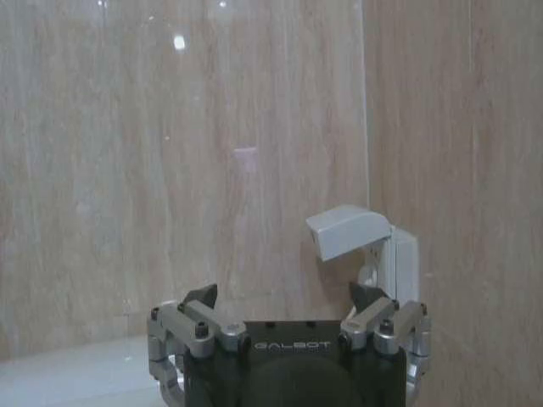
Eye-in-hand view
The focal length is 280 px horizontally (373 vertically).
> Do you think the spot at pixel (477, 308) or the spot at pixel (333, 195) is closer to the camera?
spot at pixel (477, 308)
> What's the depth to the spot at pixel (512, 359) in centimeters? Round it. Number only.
27
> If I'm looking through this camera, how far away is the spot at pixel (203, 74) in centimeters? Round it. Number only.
51
